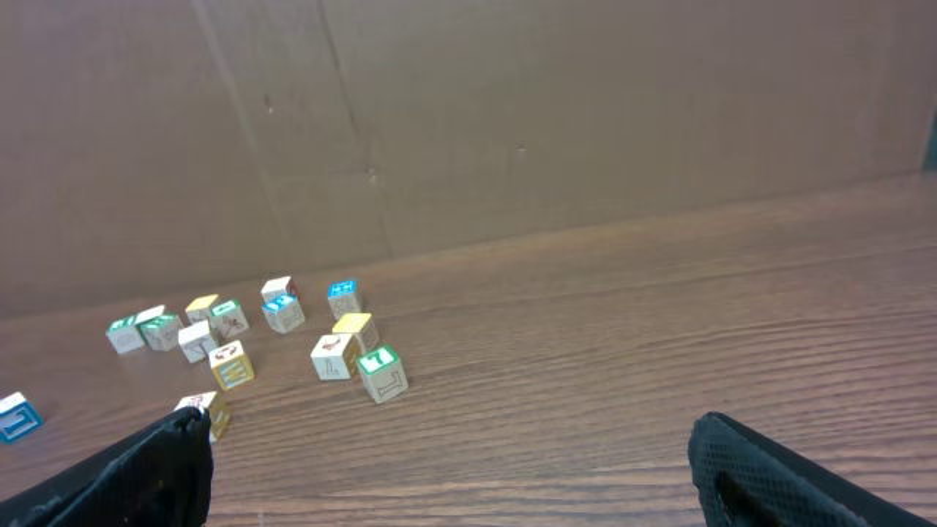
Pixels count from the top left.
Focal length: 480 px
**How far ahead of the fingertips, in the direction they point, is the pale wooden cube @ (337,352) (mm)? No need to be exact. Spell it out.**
two hundred seventy-two millimetres

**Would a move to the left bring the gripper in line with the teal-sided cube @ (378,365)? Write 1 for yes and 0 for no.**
1

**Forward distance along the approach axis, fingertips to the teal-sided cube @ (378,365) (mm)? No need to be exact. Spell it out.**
two hundred forty-two millimetres

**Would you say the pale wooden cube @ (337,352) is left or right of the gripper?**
left

